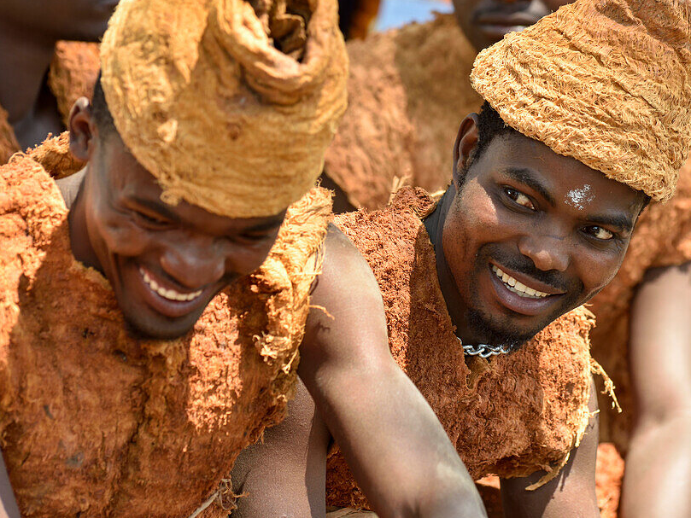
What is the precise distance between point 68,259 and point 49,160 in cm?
40

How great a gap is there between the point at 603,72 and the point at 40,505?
1.22 meters

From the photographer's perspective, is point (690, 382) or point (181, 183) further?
point (690, 382)

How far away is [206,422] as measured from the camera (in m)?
3.75

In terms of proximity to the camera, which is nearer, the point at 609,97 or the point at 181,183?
the point at 181,183

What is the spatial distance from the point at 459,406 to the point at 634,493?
1.15 metres

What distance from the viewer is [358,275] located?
12.9 ft

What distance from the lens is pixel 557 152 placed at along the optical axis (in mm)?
4008

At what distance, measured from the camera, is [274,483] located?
13.1 ft

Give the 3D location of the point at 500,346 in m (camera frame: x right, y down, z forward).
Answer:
(0.29, 0.17, 4.36)

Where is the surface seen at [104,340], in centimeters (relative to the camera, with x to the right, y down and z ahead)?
(-37, 13, 360)

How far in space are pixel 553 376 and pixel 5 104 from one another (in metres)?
1.57

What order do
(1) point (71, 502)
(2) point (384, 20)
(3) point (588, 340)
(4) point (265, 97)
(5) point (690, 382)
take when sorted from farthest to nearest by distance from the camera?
1. (2) point (384, 20)
2. (5) point (690, 382)
3. (3) point (588, 340)
4. (1) point (71, 502)
5. (4) point (265, 97)

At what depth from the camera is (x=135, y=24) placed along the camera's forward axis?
10.2 ft

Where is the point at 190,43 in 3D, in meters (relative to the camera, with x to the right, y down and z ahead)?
(-0.20, -0.28, 3.01)

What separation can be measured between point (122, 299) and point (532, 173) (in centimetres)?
90

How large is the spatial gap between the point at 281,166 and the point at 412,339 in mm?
1175

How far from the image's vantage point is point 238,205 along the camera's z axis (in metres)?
3.14

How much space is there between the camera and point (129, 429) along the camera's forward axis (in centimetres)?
367

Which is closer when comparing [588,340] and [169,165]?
[169,165]

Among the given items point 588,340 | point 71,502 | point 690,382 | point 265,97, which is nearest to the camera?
point 265,97

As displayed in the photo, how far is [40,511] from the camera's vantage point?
358cm

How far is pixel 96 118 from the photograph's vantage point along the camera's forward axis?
11.0 feet
